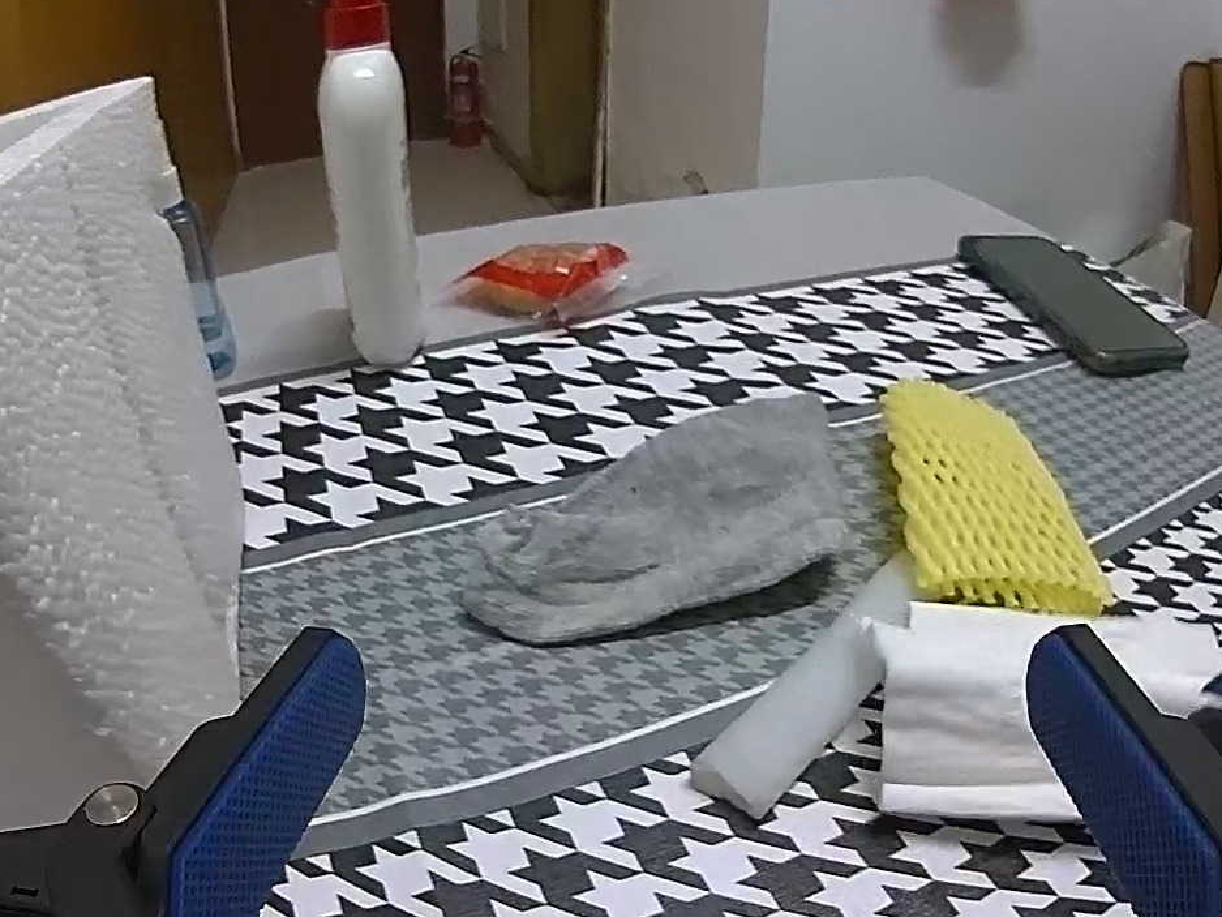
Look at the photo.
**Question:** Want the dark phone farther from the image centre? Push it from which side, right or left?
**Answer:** Left

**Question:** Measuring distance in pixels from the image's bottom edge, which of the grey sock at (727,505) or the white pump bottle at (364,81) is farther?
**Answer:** The white pump bottle

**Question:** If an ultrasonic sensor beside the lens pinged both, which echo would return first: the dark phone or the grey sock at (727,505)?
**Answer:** The grey sock

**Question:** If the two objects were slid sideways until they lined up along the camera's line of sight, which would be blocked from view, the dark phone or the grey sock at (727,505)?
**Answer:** The dark phone

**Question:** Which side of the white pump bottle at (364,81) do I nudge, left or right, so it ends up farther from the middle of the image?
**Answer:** Right

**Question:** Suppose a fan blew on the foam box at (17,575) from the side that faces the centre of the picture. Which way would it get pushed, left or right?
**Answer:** Left

